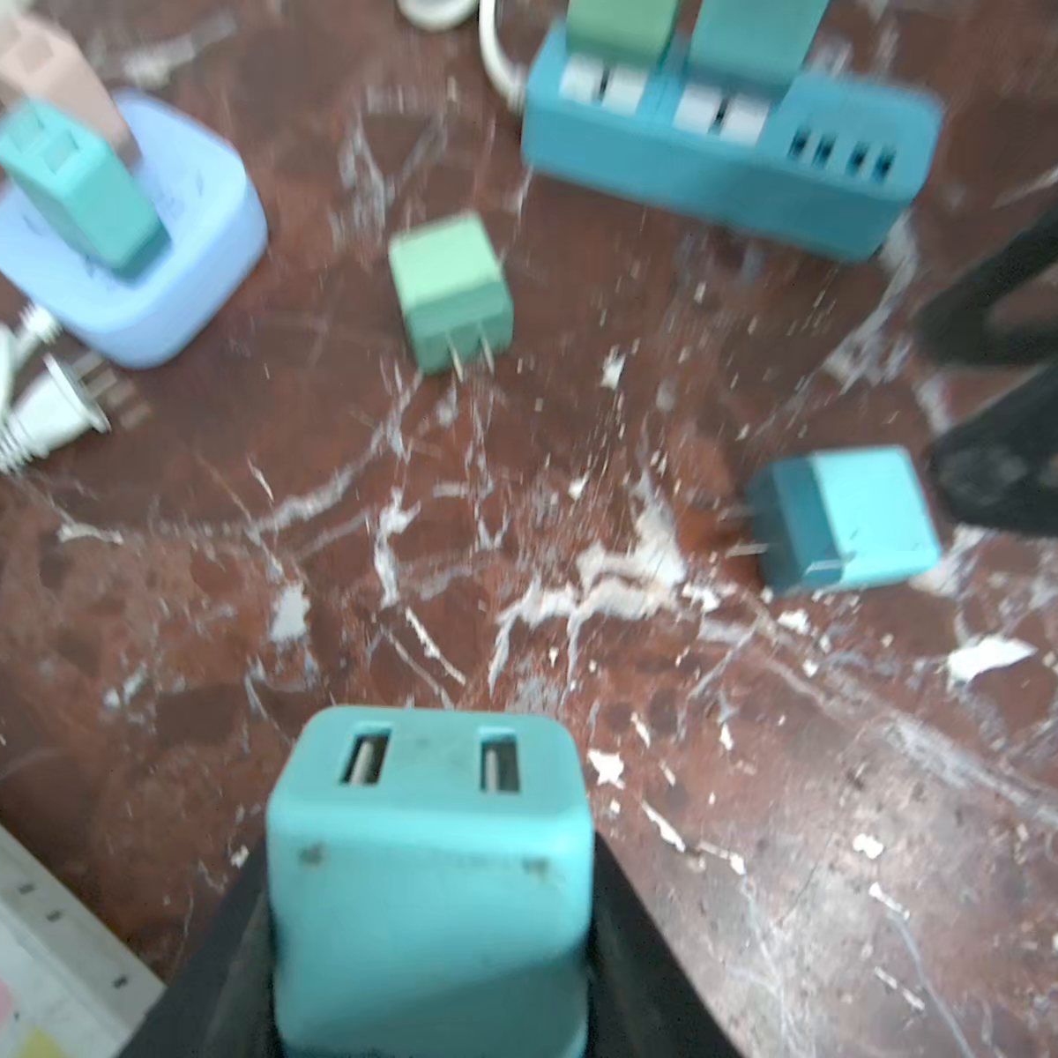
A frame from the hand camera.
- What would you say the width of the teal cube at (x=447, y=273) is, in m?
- The teal cube at (x=447, y=273): about 0.041 m.
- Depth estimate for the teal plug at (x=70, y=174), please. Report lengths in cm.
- It's 19.7 cm away.
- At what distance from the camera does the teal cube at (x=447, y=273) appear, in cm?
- I'd estimate 23.3 cm.
